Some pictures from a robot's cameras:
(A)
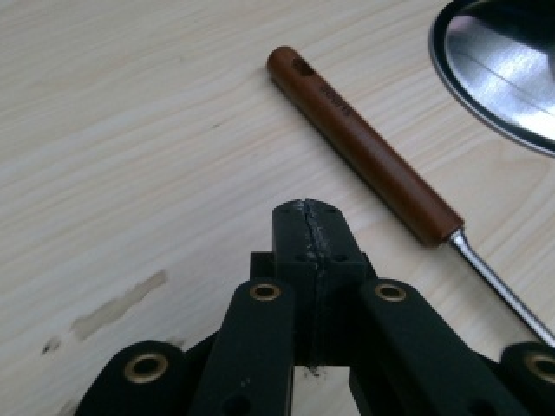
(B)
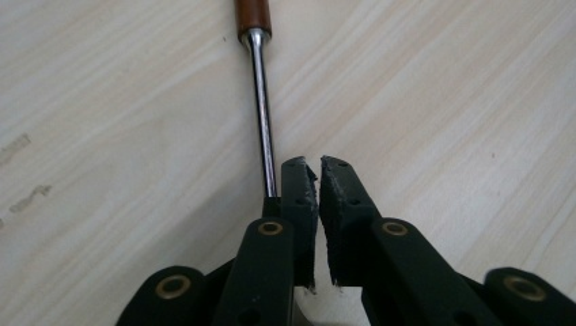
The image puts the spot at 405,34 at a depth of 16.0 cm.
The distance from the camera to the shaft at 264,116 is 13.8 cm.
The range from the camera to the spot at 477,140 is 14.7 cm.
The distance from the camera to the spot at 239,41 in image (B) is 14.7 cm.
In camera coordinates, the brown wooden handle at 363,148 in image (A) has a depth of 17.1 cm.
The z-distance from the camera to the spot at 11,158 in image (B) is 13.5 cm.
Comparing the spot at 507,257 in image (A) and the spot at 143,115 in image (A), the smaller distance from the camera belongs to the spot at 507,257 in image (A).
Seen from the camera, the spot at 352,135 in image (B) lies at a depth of 14.5 cm.
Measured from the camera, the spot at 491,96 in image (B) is 15.3 cm away.
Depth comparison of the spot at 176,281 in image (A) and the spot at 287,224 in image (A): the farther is the spot at 176,281 in image (A).
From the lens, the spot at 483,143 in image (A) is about 19.5 cm away.
